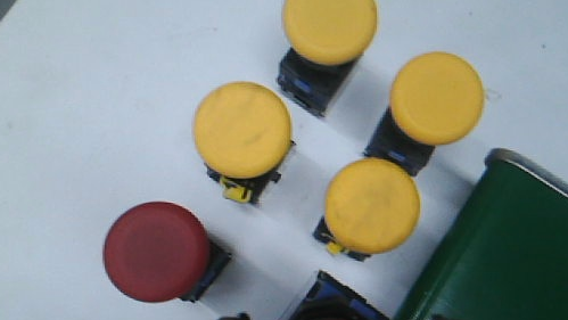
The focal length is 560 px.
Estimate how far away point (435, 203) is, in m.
0.298
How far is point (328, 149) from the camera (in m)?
0.295
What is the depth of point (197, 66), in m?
0.291
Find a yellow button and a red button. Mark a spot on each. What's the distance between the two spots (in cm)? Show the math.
Yellow button: pixel (241, 125), depth ≈ 21.6 cm
Red button: pixel (156, 245), depth ≈ 20.9 cm
Difference across the image ≈ 5.5 cm
Depth difference = 21.6 − 20.9 = 0.7 cm
Total distance = √(difference across the image² + depth difference²) = √(5.5² + 0.7²) = 5.5 cm
